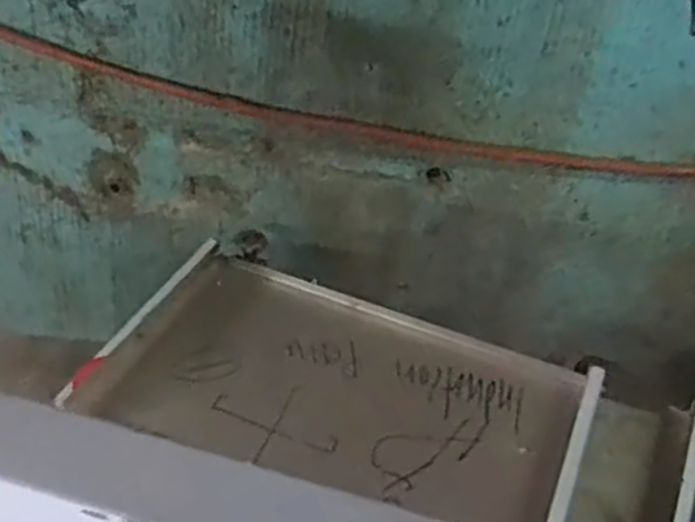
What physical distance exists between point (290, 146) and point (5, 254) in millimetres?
642

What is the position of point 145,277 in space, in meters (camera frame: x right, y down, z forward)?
(-0.398, 0.032, 1.530)

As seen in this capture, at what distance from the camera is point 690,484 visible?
2.410 feet

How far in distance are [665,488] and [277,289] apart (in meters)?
0.476

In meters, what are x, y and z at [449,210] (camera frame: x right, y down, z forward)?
(0.179, -0.091, 1.370)

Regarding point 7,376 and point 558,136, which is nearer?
point 7,376

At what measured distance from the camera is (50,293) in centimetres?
159.1

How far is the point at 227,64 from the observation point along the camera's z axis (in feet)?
4.098

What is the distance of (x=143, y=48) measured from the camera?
1241 millimetres

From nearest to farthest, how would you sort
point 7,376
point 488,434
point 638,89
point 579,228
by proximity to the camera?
point 488,434 → point 7,376 → point 638,89 → point 579,228

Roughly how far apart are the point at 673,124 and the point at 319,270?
0.660 m

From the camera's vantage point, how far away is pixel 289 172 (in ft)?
4.486

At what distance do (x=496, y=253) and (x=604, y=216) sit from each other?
0.634 ft

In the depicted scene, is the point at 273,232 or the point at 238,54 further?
the point at 273,232

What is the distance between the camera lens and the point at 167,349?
90.4cm

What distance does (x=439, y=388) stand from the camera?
86.9cm

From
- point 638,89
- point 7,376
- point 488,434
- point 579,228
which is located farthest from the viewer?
point 579,228

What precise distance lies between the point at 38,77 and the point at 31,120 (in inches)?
3.64

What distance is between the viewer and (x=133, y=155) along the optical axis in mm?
1389

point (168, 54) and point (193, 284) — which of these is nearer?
point (193, 284)

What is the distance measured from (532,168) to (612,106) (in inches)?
6.27

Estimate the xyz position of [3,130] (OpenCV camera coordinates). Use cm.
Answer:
(-62.0, -23.4, 137.1)

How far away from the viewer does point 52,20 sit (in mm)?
1209
